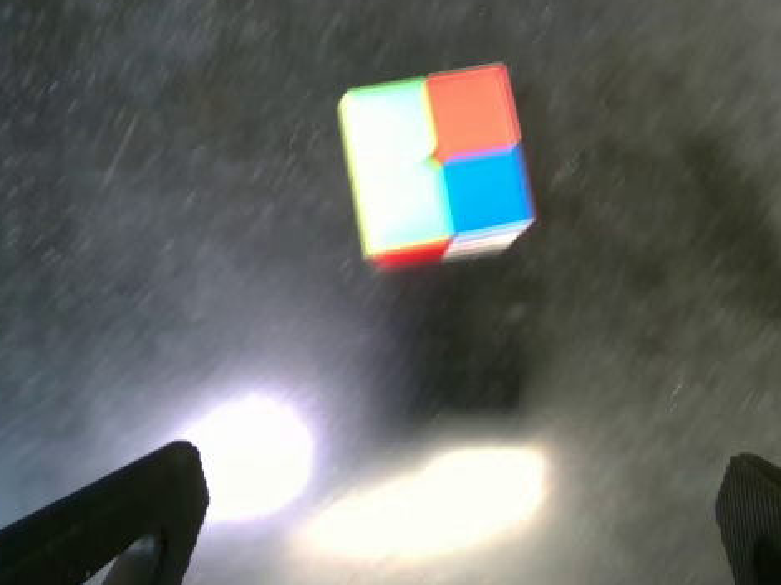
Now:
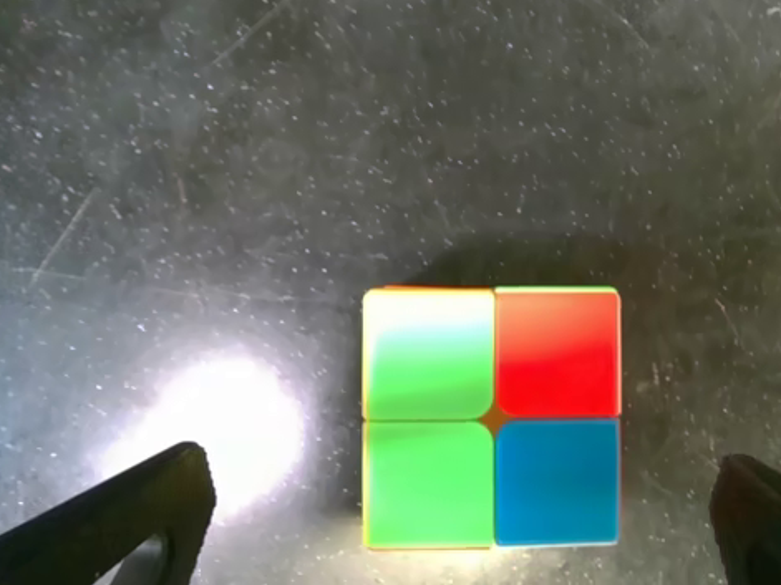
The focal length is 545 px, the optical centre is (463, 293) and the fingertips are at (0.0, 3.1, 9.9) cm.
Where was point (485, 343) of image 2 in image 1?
[423, 111]
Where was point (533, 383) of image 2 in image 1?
[459, 132]
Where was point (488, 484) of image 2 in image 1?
[441, 198]
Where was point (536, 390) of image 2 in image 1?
[462, 136]
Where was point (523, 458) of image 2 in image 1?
[461, 180]
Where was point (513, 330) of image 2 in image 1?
[441, 101]
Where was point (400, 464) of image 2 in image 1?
[381, 192]
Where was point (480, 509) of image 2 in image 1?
[439, 214]
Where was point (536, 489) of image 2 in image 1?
[473, 197]
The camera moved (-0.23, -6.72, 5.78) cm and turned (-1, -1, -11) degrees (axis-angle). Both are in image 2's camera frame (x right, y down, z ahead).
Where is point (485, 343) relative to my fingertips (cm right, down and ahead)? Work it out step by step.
Same point in image 1: (423, 111)
Lens distortion: small
Corrected for the turn = (423, 111) rotated by (1, 1, 11) degrees = (469, 97)
Parallax in y = 97 - 343 = -246 px
Pixels from centre = 97 - 293 = -196 px
Depth = (focal length * move down - pixels from centre * move ahead) / parallax = (545 * (-6.72) - (-196) * 5.78) / (-246) = (-3662.4 - (-1132.88)) / (-246) = -2529.52 / (-246) = 10.3 cm
Right of the camera = (x - centre x) * depth / focal length = (485 - 463) * 10.3 / 545 = 0.4 cm
Down from the camera = (y - centre y) * depth / focal length = (343 - 293) * 10.3 / 545 = 0.9 cm
Offset = (right, down, depth) - fingertips = (0.4, 0.9, 10.3) - (0.0, 3.1, 9.9) = (0.4, -2.2, 0.4) cm
Would the fingertips close on that exact spot? maybe
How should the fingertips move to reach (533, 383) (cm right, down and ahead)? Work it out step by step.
Same point in image 1: (459, 132)
Lens distortion: small
Corrected for the turn = (459, 132) rotated by (1, 1, 11) degrees = (500, 125)
Parallax in y = 125 - 383 = -258 px
Pixels from centre = 125 - 293 = -168 px
Depth = (focal length * move down - pixels from centre * move ahead) / parallax = (545 * (-6.72) - (-168) * 5.78) / (-258) = (-3662.4 - (-971.04)) / (-258) = -2691.36 / (-258) = 10.4 cm
Right of the camera = (x - centre x) * depth / focal length = (533 - 463) * 10.4 / 545 = 1.3 cm
Down from the camera = (y - centre y) * depth / focal length = (383 - 293) * 10.4 / 545 = 1.7 cm
Offset = (right, down, depth) - fingertips = (1.3, 1.7, 10.4) - (0.0, 3.1, 9.9) = (1.3, -1.4, 0.5) cm
Would the fingertips close on that exact spot? maybe
